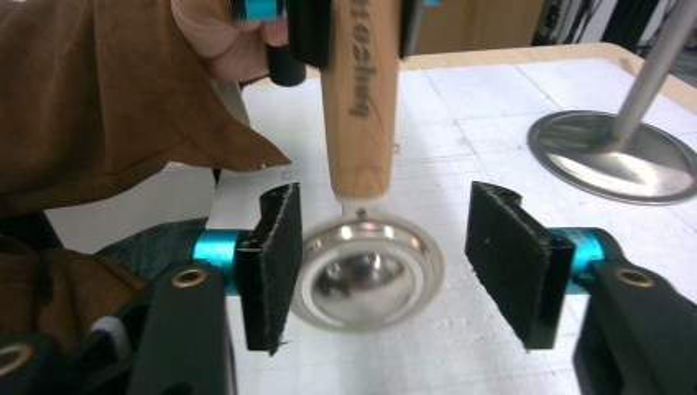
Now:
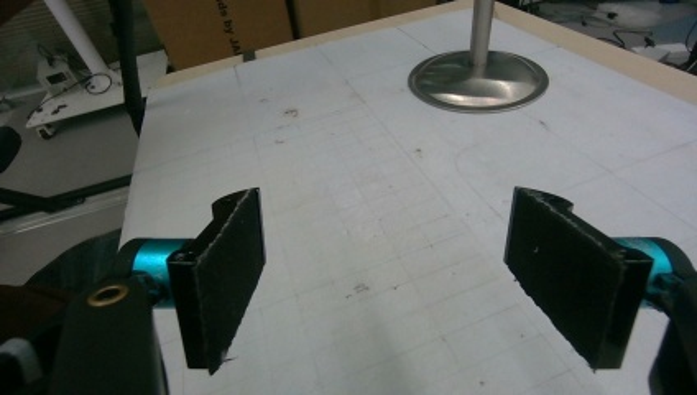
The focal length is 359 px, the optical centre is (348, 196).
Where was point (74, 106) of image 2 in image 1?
hidden
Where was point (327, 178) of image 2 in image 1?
[429, 242]
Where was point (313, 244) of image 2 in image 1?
[407, 326]
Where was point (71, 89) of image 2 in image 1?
hidden
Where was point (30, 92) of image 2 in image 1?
hidden
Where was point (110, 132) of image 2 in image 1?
hidden
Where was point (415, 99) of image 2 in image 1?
[535, 163]
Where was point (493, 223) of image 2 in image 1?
hidden
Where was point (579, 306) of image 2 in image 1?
on the gripper
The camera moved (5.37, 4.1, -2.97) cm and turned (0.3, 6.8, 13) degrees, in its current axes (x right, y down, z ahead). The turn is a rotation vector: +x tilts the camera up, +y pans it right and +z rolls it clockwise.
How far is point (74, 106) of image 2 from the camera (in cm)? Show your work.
Same point in image 1: hidden, so can't triangulate
Depth ≈ 204.1 cm
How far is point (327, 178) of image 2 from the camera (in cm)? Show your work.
Same point in image 1: (429, 242)
Lens distortion: small
Corrected for the turn = (429, 242) rotated by (-0.3, -6.8, -13) degrees = (394, 229)
Shift in x = 394 - 327 = 67 px
Pixels from centre = 394 - 348 = 46 px
Depth = (focal length * move right - pixels from centre * move ahead) / shift = (359 * 5.37 - 46 * (-2.97)) / 67 = (1927.83 - (-136.62)) / 67 = 2064.45 / 67 = 30.8 cm
